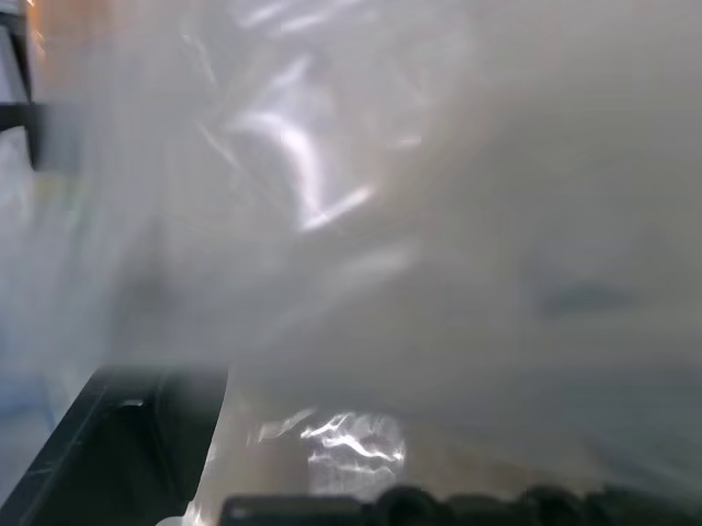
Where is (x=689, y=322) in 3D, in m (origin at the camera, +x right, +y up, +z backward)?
(0.089, -0.016, -0.113)

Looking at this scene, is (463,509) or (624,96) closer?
(463,509)

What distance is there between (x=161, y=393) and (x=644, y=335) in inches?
4.84

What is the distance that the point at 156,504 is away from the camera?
7.7 cm

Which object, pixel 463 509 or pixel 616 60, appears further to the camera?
pixel 616 60

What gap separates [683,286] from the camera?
11.3 cm

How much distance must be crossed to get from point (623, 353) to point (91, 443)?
0.428ft

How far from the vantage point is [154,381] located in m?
0.07

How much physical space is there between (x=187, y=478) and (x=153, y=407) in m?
0.02

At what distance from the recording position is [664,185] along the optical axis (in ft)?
0.38

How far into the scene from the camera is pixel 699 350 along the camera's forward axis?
4.39 inches

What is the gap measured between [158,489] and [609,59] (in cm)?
15.4

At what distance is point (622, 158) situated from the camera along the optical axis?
0.12m

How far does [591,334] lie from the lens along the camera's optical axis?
128mm

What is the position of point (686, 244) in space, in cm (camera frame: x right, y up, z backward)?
(8.8, 0.5, -11.3)

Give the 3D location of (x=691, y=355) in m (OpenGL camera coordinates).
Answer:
(0.090, -0.024, -0.112)

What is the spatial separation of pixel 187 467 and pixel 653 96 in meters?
0.15

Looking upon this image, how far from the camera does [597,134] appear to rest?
0.13m

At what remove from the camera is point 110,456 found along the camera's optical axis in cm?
6.6
